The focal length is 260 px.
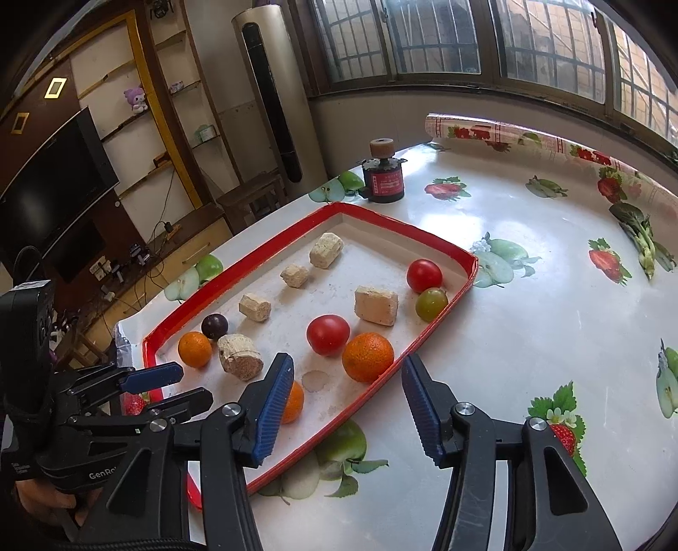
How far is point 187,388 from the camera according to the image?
0.681ft

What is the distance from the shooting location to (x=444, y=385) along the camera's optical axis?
95mm

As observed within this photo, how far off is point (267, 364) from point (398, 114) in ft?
5.33

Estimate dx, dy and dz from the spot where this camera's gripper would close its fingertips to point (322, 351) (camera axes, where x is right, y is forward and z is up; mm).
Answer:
(-19, 68, -9)

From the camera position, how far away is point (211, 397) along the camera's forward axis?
0.520ft

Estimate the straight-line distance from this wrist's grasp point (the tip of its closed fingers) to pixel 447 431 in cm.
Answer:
6.8

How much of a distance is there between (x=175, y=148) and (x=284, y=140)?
32.91 inches

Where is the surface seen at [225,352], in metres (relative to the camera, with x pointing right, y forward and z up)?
(-0.096, 0.189, -0.048)

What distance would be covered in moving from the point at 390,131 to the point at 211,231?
4.463ft

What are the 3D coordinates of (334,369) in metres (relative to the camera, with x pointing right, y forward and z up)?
(-0.009, 0.200, -0.061)

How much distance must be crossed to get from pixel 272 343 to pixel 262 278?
0.326 ft

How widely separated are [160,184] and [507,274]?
216.5 centimetres

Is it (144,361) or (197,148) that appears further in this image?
(197,148)

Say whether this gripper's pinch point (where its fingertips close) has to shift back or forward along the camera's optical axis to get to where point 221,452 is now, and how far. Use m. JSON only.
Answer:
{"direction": "back", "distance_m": 0.073}

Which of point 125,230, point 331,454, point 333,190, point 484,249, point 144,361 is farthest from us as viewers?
point 125,230

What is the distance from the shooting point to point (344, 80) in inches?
61.31

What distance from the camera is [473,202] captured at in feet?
1.08

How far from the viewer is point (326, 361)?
0.21 metres

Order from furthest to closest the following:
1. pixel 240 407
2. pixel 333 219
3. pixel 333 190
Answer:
pixel 333 190 → pixel 333 219 → pixel 240 407

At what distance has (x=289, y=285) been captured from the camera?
27.3 cm

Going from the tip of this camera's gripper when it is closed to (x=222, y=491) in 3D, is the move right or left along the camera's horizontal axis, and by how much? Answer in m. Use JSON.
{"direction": "left", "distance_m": 0.031}

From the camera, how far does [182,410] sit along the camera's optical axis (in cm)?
13.4

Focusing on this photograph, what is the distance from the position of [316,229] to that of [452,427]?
29.6 centimetres

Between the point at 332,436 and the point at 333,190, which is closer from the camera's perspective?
the point at 332,436

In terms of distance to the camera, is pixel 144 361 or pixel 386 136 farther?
pixel 386 136

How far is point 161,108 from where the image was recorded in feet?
3.71

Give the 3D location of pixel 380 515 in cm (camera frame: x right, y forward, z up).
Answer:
(2.2, 11.8, -14.1)
